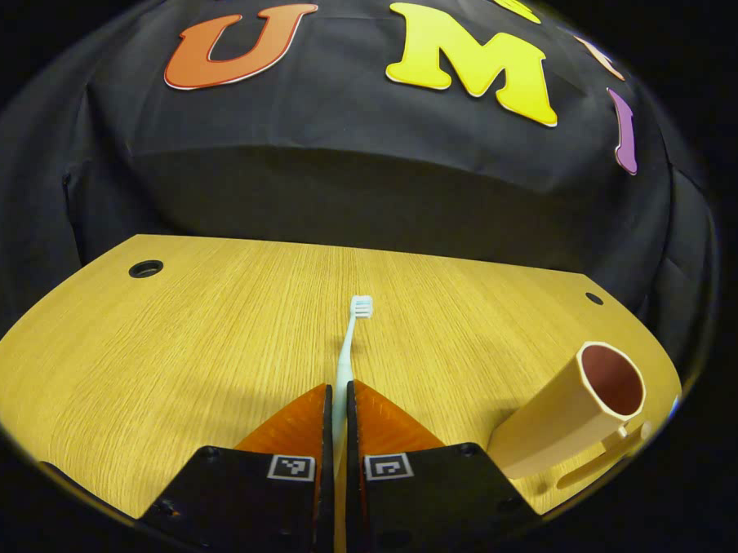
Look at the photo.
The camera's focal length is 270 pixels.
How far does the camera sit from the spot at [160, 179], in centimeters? 32.8
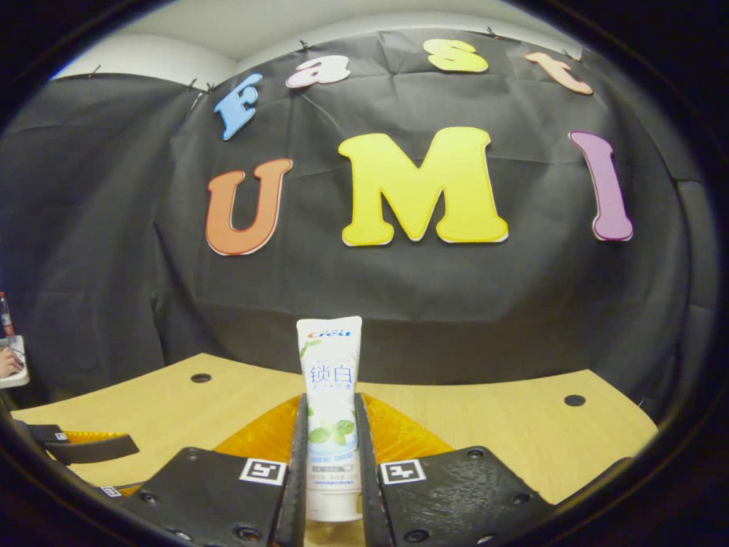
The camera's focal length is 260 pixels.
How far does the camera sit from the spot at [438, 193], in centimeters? 49.1
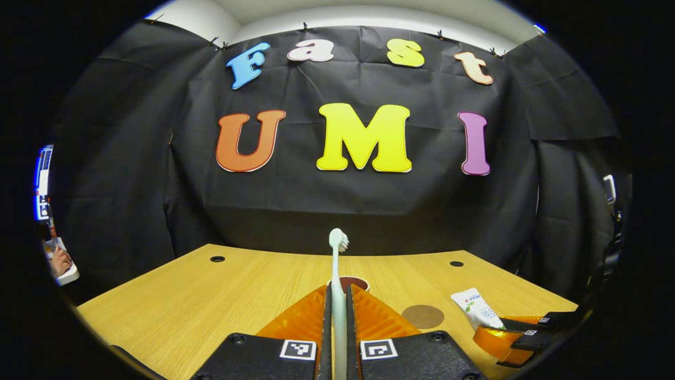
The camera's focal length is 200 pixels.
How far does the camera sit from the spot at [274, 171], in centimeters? 69.6
